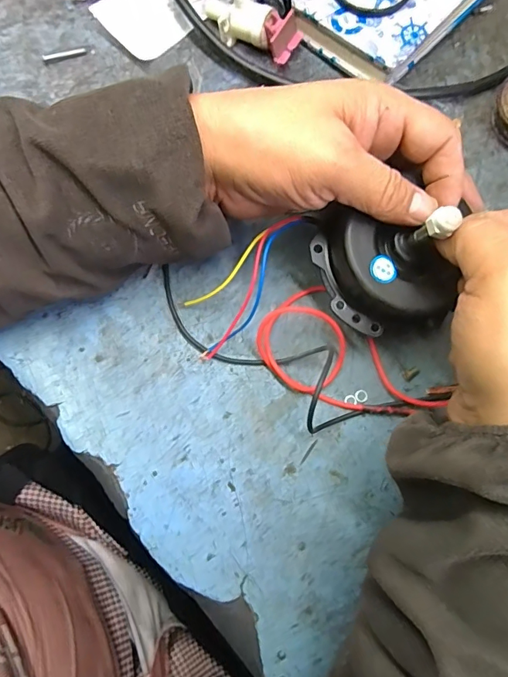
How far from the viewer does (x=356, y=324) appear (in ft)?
0.87

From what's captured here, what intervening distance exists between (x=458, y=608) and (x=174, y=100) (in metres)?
0.24

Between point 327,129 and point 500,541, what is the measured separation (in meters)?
0.18

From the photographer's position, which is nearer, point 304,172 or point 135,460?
point 304,172

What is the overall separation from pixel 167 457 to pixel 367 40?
0.32 meters

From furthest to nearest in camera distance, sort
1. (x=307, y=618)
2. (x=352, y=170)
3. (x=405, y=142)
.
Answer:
(x=307, y=618)
(x=405, y=142)
(x=352, y=170)

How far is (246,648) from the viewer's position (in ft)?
0.84

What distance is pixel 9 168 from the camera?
0.715 ft

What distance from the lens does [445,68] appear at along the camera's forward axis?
1.135ft

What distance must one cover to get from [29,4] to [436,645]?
486mm

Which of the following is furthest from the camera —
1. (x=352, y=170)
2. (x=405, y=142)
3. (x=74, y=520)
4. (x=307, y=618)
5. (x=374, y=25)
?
(x=74, y=520)

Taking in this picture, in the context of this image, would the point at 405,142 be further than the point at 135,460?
No

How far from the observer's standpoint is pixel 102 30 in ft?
1.15

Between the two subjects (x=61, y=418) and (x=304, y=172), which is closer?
(x=304, y=172)

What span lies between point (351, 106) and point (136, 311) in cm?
17.6

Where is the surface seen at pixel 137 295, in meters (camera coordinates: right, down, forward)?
(-0.077, -0.029, 0.299)

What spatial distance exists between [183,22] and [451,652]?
1.403 ft

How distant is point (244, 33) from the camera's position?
0.33m

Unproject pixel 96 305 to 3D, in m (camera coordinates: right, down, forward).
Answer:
(-0.104, -0.022, 0.297)

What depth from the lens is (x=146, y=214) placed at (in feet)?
0.75

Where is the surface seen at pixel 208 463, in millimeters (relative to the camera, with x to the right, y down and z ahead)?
(-28, 76, 274)

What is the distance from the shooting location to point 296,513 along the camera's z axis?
0.27 m

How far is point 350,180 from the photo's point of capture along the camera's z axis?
20.7cm
